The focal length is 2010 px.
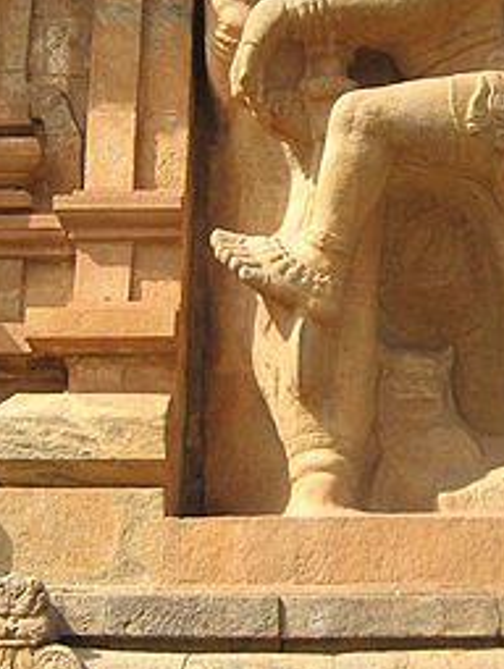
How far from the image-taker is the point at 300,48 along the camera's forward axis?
29.1 ft

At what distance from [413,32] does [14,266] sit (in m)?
2.02

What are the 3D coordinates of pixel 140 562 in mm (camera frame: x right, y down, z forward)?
(-440, 903, 8063)

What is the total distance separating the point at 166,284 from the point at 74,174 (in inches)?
30.3

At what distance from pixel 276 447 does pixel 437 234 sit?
3.87ft

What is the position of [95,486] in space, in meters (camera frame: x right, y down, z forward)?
(-0.63, 0.61, 8.21)

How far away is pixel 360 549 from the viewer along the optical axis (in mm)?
8030

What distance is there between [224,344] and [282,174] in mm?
830

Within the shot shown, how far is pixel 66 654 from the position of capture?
7.48 metres

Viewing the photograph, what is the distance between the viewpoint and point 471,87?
848 centimetres

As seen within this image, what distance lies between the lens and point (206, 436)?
28.5 ft

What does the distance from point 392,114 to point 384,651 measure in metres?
2.29

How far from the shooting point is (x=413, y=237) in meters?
8.81

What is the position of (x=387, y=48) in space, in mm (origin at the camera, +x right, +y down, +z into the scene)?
(600, -1272, 8873)

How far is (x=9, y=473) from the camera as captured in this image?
8.23 metres

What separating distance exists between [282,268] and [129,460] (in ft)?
3.35

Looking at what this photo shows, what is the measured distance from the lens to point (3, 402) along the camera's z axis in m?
8.51

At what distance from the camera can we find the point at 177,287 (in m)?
8.56
